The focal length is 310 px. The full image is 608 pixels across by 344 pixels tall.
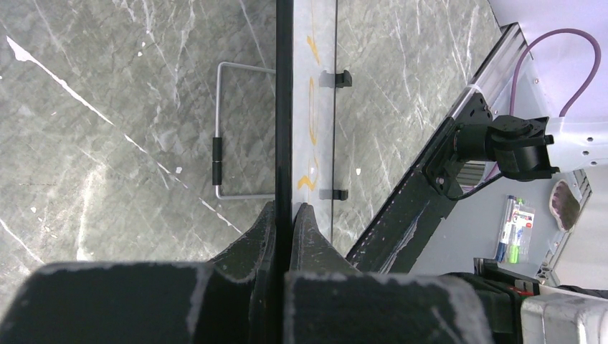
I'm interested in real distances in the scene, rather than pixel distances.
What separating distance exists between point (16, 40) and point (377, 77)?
0.403m

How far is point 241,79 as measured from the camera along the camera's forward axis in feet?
1.166

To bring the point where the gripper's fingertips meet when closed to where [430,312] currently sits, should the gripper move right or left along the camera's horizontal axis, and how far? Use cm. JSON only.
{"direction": "right", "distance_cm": 1.9}

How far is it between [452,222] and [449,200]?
0.046 m

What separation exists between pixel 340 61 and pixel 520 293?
0.336 m

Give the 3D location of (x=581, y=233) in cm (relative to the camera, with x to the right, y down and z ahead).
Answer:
(76.6, 16.3, 84.3)

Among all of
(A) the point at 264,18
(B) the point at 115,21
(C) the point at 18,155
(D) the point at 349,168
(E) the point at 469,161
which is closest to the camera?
(C) the point at 18,155

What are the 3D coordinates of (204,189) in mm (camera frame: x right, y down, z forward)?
(-110, 17, 346)

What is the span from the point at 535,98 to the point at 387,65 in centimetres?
43.7

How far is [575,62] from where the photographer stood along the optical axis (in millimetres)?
607

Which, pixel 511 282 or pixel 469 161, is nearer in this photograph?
pixel 511 282

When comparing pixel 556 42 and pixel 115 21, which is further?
pixel 556 42

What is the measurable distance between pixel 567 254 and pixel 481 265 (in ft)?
2.623

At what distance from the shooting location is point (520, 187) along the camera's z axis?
0.669m

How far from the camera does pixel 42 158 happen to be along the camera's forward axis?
27.5 cm

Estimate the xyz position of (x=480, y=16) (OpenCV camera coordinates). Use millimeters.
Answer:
(325, -288, 561)

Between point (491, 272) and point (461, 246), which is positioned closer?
point (491, 272)

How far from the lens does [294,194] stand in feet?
0.381

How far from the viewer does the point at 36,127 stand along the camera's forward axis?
27.1 cm

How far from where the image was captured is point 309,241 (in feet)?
0.308

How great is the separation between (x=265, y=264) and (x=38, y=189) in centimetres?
30.3

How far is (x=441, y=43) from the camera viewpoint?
0.514 m

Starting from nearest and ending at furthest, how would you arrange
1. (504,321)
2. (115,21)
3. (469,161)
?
(504,321)
(115,21)
(469,161)

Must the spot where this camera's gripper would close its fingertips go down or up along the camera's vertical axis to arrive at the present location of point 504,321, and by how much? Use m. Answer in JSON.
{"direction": "down", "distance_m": 0.069}

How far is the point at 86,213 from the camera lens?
0.294m

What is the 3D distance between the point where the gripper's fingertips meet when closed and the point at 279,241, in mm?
50

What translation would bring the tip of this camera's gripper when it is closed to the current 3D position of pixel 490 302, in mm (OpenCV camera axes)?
(119, 60, 35)
